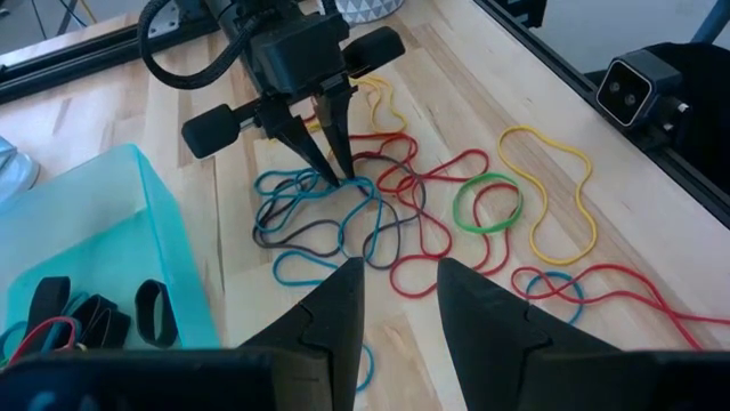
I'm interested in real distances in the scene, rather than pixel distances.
The direct distance between the spot at pixel column 625, row 282 and the spot at pixel column 665, row 233 works out to 52 millimeters.
Between the spot at pixel column 526, row 214 and the spot at pixel column 625, row 282, the lens is nearest to the spot at pixel column 625, row 282.
Depth comparison of the spot at pixel column 192, row 193 and the spot at pixel column 236, row 283: the farther is the spot at pixel column 192, row 193.
Out of the spot at pixel column 215, row 32 and the spot at pixel column 665, row 233, the one further from the camera is the spot at pixel column 215, row 32.
Seen from the camera, the spot at pixel column 259, row 224 lies at a depth of 330 millimeters.
